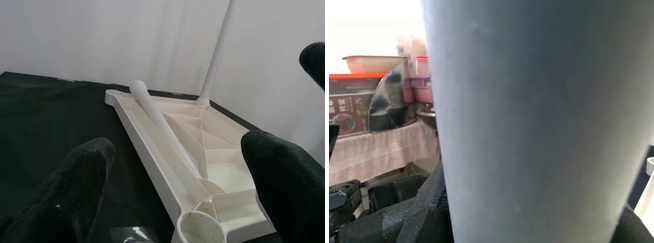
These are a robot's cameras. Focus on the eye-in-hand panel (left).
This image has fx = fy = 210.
1. How far does the camera sit from the loose white tapered leg located at (163,124)?
A. 70.7 inches
B. 151.9 inches
C. 15.3 inches
D. 32.9 inches
C
2. How far is the spot at pixel (181,195) from me, looking through this camera?
A. 14.9 inches
B. 25.4 inches
C. 5.2 inches
D. 8.8 inches
D
3. Quick one: depth of the spot at pixel (27,153)?
A. 18.4 inches
B. 11.3 inches
C. 29.9 inches
D. 7.0 inches
B
4. Tell me if the spot at pixel (179,31) is nearer to the camera than 40 inches.
A. No
B. Yes
B
5. Which is the closer of the two, the spot at pixel (301,58) or the spot at pixel (21,154)?
A. the spot at pixel (21,154)
B. the spot at pixel (301,58)
B
6. How far does the spot at pixel (194,153) lie from the point of view of this shot?
A. 7.4 inches
B. 14.2 inches
B
